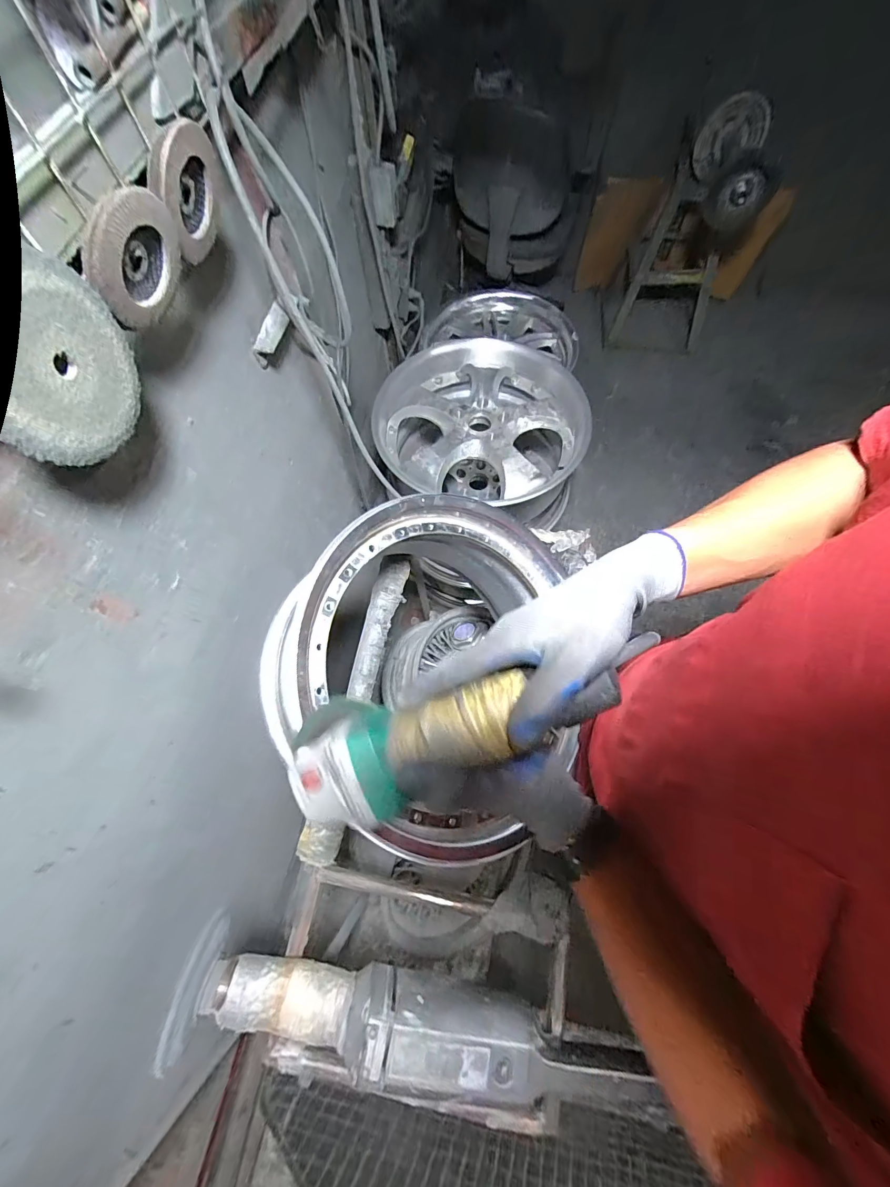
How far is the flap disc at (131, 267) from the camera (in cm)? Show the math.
Endpoints: (133, 185), (133, 331)
Actual span: about 11.9 cm
Span in the image = 331 - 185 = 146 px
Focal length: about 410 px
Distance from the camera = focal length * actual span / span in the image = 410 * 11.9 / 146 = 33.4 cm
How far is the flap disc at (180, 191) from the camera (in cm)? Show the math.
Endpoints: (185, 118), (185, 261)
Actual span: about 13.2 cm
Span in the image = 261 - 118 = 143 px
Distance from the camera = focal length * actual span / span in the image = 410 * 13.2 / 143 = 37.8 cm
